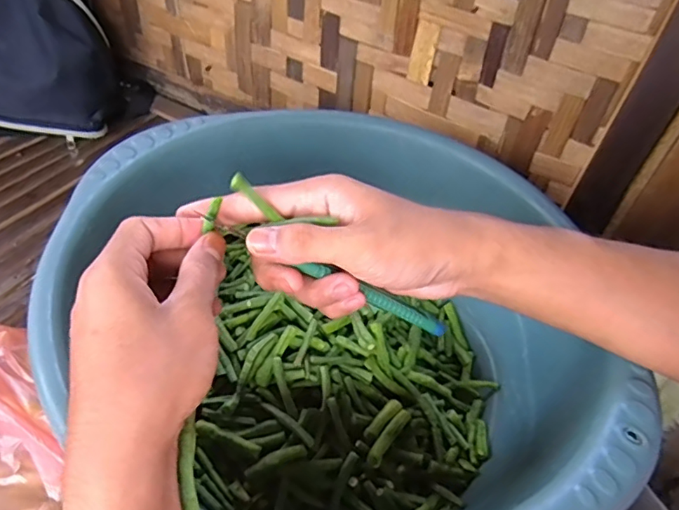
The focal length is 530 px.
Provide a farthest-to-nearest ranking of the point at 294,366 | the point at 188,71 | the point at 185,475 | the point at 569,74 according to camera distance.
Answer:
the point at 188,71
the point at 569,74
the point at 294,366
the point at 185,475

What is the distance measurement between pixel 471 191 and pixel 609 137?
0.458ft

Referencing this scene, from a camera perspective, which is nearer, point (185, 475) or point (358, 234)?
point (185, 475)

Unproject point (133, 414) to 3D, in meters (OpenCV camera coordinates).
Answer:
(-0.077, 0.059, 0.188)

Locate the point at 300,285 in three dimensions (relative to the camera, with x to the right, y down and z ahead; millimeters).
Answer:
(-21, 16, 277)

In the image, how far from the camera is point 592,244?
0.966ft

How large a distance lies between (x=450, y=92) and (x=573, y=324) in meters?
0.295

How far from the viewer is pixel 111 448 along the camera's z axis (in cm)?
17.9

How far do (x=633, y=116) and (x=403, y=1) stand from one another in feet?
0.714

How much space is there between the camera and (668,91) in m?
0.436

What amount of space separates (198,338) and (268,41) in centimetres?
46.4

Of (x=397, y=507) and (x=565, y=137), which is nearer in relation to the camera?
(x=397, y=507)

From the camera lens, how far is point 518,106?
500 millimetres

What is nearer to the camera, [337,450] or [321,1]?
[337,450]

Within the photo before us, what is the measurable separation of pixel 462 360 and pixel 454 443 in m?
0.087

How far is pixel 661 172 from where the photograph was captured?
461 millimetres

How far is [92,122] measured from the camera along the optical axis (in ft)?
2.045

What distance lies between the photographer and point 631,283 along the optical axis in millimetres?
288

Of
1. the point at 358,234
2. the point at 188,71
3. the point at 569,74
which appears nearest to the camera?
the point at 358,234

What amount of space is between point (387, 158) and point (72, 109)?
37.4cm

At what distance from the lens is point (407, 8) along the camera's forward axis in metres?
0.503

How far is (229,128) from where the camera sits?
42.3 centimetres

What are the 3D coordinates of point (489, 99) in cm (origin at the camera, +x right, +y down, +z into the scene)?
(13.5, -14.0, 51.0)
